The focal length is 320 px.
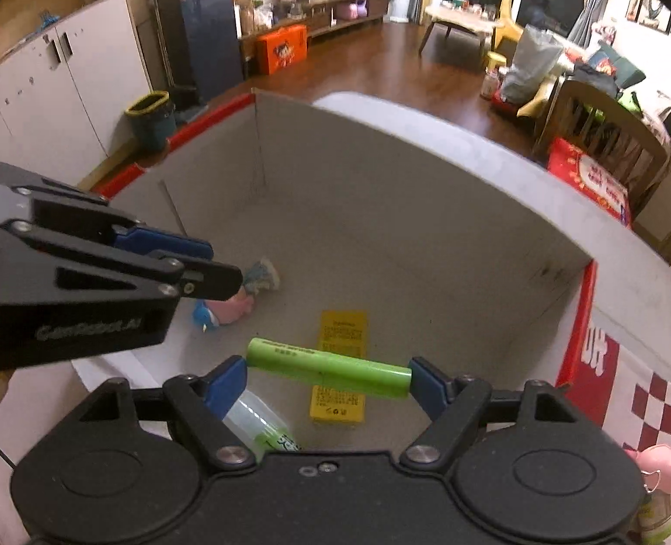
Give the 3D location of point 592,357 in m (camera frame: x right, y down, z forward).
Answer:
(0.241, 0.075, 0.223)

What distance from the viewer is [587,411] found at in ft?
0.644

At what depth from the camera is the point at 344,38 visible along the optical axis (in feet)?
8.710

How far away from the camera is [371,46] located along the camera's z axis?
2537mm

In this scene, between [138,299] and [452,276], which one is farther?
[452,276]

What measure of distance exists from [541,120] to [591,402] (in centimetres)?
180.9

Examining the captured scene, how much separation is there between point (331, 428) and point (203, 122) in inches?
9.20

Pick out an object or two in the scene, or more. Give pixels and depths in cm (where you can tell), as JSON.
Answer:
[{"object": "green label", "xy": [266, 428], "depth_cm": 17.7}, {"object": "box", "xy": [422, 198], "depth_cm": 21.1}, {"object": "green tube", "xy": [329, 372], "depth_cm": 12.8}, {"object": "yellow packet", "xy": [341, 337], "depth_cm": 19.9}, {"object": "red checked cloth", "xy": [652, 407]}]

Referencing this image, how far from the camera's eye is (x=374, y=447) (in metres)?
0.190

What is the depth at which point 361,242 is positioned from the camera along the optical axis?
0.910 ft

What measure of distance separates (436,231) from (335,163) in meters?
0.092

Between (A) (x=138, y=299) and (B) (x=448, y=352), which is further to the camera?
(B) (x=448, y=352)

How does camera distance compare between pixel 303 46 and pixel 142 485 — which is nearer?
pixel 142 485

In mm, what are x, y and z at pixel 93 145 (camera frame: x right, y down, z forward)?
(-1304, -714, 1296)

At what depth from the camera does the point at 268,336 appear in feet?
0.755

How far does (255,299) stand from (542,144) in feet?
3.753

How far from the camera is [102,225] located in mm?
122

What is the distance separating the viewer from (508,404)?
0.271 feet
